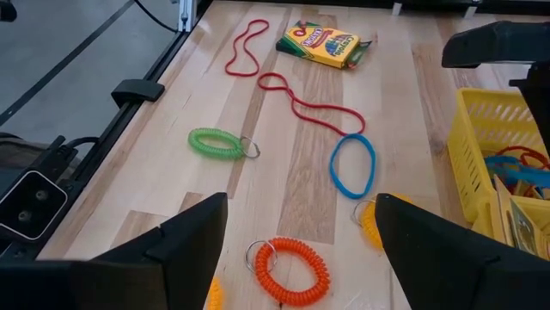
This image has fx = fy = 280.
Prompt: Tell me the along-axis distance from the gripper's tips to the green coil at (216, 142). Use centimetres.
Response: 17.7

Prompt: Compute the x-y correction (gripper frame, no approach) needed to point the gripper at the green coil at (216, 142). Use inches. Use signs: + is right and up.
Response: [-2.8, -1.3]

